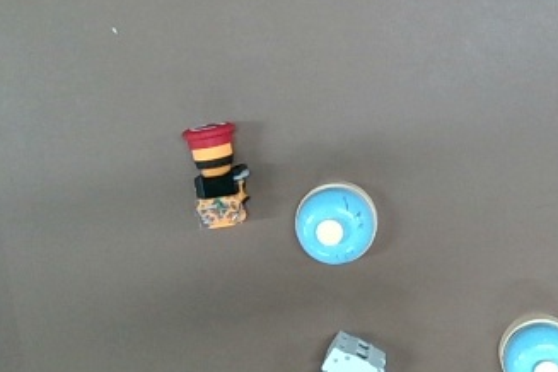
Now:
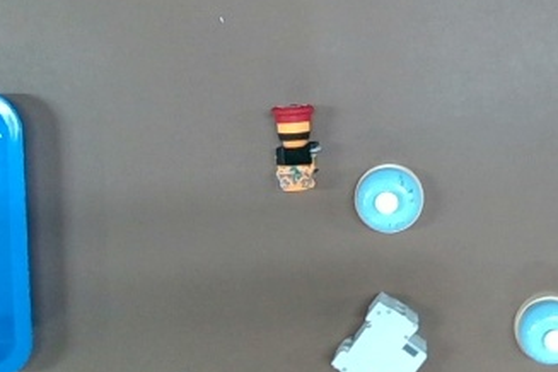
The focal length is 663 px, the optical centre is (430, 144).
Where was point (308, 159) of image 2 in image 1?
[233, 188]
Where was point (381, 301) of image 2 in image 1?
[338, 345]
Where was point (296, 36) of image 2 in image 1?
[205, 41]
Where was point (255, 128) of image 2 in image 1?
[169, 156]
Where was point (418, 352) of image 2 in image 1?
out of view
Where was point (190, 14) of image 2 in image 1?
[76, 27]
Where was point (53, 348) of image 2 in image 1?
out of view
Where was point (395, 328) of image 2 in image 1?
out of view
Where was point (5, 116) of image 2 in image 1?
out of view
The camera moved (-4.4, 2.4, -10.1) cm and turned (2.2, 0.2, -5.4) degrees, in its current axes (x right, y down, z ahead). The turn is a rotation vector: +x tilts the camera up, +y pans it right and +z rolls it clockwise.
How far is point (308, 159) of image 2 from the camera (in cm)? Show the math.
In image 1: (233, 188)
Lens distortion: small
Without the rotation = (233, 188) rotated by (-2.2, -0.2, 5.4) degrees = (225, 195)
Shift in x = 225 − 308 = -83 px
Pixels from centre = 225 − 430 = -205 px
Depth = (focal length × move right − pixels from centre × move ahead) / shift = (663 × (-4.4) − (-205) × (-10.1)) / (-83) = (-2917.2 − 2070.5) / (-83) = -4987.7 / (-83) = 60.1 cm
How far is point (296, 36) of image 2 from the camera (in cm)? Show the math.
In image 1: (205, 41)
Lens distortion: small
Without the rotation = (205, 41) rotated by (-2.2, -0.2, 5.4) degrees = (213, 46)
Shift in x = 213 − 296 = -83 px
Pixels from centre = 213 − 430 = -217 px
Depth = (focal length × move right − pixels from centre × move ahead) / shift = (663 × (-4.4) − (-217) × (-10.1)) / (-83) = (-2917.2 − 2191.7) / (-83) = -5108.9 / (-83) = 61.6 cm
